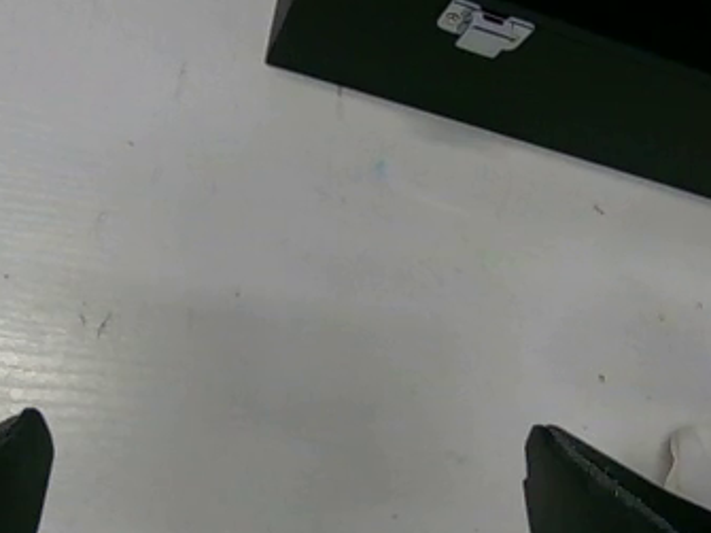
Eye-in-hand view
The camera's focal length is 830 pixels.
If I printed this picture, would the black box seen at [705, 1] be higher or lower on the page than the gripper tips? Higher.
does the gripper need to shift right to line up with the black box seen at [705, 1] Yes.
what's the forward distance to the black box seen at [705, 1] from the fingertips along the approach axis Around 26 centimetres.
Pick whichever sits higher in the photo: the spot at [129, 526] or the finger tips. The finger tips.
